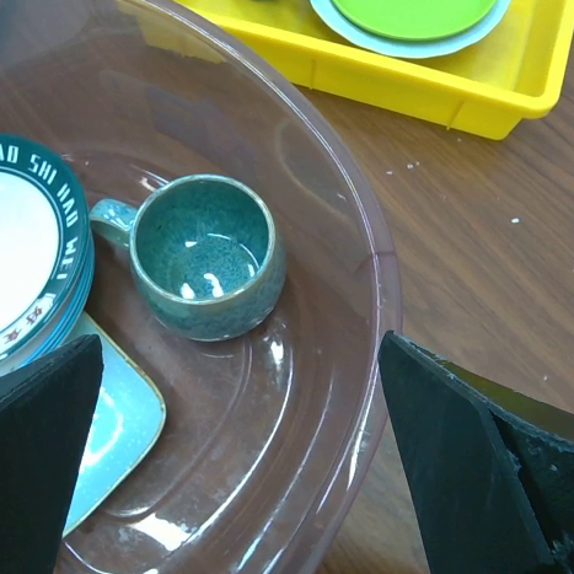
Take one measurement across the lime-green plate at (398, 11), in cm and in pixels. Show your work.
True span ≈ 12.2 cm
Edges: (341, 12), (488, 12)
Span in the image = 488 - 341 = 147 px
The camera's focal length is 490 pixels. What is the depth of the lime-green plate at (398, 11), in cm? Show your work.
Distance from the camera = focal length × true span / span in the image = 490 × 12.2 / 147 = 40.7 cm
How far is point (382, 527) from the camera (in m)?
0.32
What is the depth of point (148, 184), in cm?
41.6
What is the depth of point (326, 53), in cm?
37.8
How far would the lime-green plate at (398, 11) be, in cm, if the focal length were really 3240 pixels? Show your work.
Distance from the camera = focal length × true span / span in the image = 3240 × 12.2 / 147 = 268.9 cm
